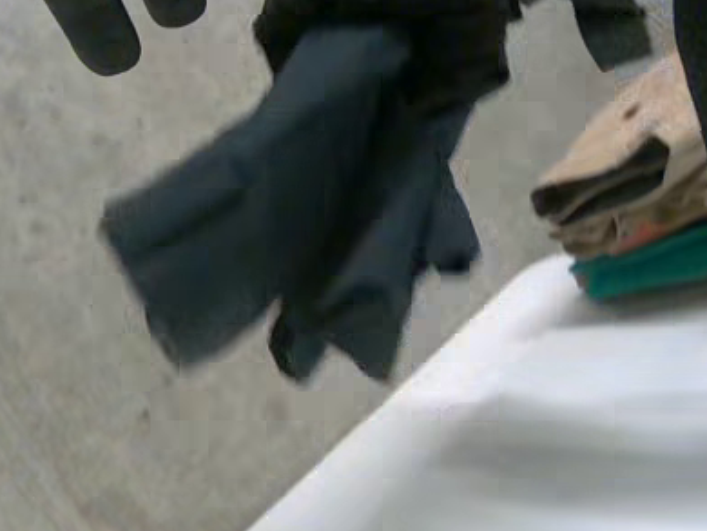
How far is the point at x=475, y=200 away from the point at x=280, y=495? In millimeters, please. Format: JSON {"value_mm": 465}
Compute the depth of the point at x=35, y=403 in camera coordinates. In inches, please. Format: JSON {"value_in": 25.2}
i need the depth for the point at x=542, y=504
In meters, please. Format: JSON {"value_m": 0.485}
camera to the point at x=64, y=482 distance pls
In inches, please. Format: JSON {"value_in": 25.4}
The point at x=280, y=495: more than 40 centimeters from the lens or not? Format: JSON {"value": true}
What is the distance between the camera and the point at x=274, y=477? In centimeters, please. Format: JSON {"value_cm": 75.1}
